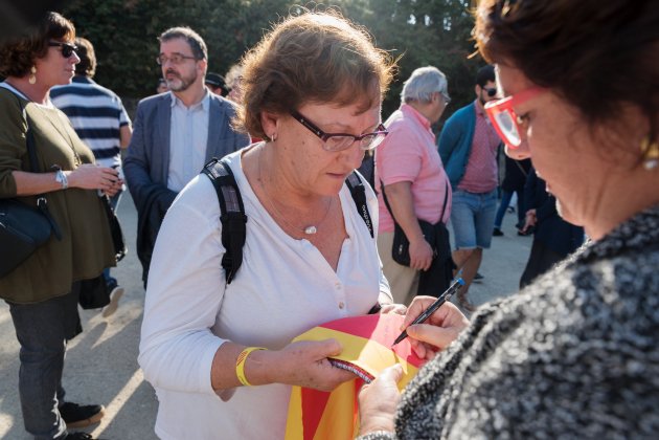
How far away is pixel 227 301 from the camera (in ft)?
5.33

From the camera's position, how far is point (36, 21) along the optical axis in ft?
1.71

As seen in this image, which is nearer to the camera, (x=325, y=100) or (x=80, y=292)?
(x=325, y=100)

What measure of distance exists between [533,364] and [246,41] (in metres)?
13.6

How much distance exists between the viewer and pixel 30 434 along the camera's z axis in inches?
113

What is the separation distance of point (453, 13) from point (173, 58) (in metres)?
13.8

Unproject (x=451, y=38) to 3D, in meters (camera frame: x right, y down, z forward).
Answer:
(3.82, -5.69, 15.65)

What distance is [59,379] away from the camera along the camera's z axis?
287 centimetres

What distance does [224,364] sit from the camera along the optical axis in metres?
1.49

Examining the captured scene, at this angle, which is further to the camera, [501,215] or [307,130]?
[501,215]

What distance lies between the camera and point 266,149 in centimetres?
179

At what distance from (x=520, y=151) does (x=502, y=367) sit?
55 centimetres

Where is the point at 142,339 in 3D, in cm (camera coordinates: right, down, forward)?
(-60, 39, 161)

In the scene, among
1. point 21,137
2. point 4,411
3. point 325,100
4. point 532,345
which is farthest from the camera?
point 4,411

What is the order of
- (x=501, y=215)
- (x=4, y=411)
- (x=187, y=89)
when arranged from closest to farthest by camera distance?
1. (x=4, y=411)
2. (x=187, y=89)
3. (x=501, y=215)

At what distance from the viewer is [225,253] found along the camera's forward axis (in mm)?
1571

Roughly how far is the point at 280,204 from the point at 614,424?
1.29 metres

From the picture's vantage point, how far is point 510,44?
896 millimetres

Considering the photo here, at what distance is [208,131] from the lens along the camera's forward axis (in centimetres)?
376

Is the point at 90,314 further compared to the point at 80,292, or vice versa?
the point at 90,314

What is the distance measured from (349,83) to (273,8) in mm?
12845

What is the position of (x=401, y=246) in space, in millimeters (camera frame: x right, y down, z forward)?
(518, 193, 3604)

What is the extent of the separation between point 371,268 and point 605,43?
51.1 inches
